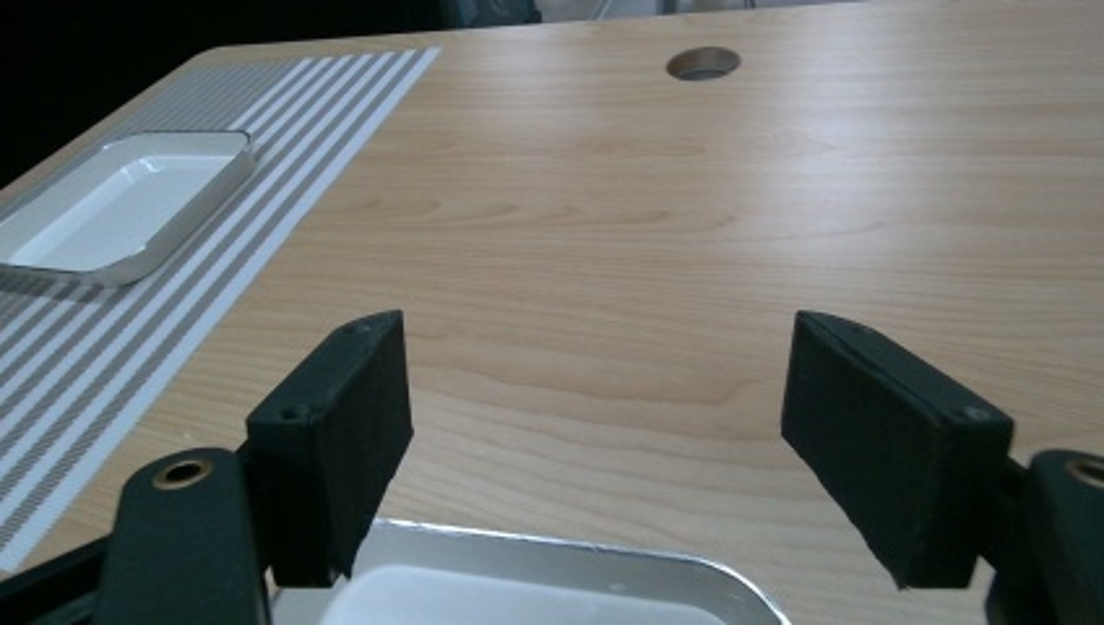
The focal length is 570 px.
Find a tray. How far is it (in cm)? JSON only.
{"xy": [113, 217], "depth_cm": 39.8}
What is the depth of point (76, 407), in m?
0.278
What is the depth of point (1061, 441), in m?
0.181
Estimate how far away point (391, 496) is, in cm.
21.3
